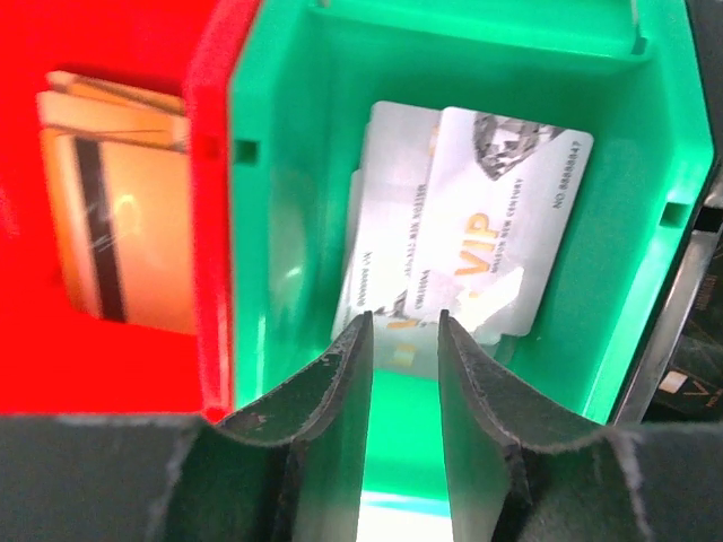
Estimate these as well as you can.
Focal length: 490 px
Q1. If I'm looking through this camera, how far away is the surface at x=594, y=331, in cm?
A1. 14.4

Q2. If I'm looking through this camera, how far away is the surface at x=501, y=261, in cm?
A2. 18.4

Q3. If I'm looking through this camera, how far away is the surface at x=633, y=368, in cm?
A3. 13.8

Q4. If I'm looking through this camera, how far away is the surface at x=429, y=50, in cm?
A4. 16.6

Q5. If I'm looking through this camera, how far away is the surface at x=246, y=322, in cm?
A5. 14.9

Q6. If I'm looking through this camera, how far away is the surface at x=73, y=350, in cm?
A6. 22.1

